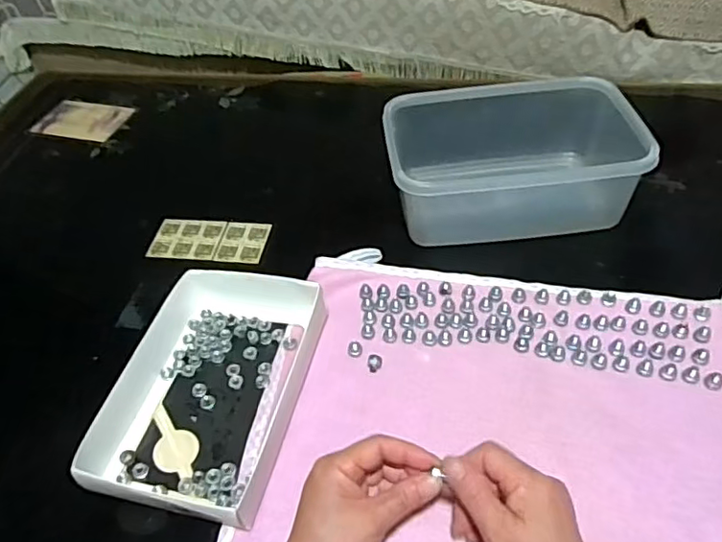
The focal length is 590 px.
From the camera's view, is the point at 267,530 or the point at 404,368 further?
the point at 404,368

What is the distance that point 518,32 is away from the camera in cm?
119.5

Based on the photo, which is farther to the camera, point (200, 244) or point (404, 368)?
point (200, 244)

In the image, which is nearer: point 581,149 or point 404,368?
point 404,368

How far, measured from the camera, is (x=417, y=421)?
0.470 m

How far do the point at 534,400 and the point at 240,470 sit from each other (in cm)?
23.6

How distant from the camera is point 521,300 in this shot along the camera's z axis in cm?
53.5

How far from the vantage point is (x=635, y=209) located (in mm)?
634

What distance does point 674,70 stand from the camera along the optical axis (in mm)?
1205

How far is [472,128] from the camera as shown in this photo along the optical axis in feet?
2.180

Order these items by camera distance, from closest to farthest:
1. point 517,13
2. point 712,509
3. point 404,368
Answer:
1. point 712,509
2. point 404,368
3. point 517,13

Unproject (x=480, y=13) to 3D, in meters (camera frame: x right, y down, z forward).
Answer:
(0.233, -0.503, 1.187)

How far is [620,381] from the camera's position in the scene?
473 millimetres

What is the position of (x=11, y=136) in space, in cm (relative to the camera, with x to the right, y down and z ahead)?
(-45.9, -17.5, 76.9)

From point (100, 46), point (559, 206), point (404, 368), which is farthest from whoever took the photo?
point (100, 46)

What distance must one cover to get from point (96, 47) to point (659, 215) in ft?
4.257

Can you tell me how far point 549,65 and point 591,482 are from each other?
39.30 inches

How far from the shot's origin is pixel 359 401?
487 millimetres

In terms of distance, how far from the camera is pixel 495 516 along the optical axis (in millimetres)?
348

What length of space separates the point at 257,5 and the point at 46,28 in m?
0.507

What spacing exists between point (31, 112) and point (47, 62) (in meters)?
0.737

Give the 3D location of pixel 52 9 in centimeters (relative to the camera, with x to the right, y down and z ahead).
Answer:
(-68.5, -57.6, 130.6)

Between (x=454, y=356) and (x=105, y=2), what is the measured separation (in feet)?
3.951
